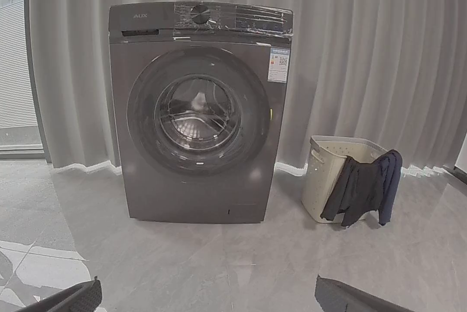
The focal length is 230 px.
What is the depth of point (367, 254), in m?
0.81
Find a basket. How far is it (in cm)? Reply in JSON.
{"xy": [321, 162], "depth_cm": 93.4}
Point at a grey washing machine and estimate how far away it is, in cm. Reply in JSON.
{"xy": [199, 73], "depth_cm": 70.9}
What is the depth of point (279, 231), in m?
0.96
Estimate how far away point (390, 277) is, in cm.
67.9
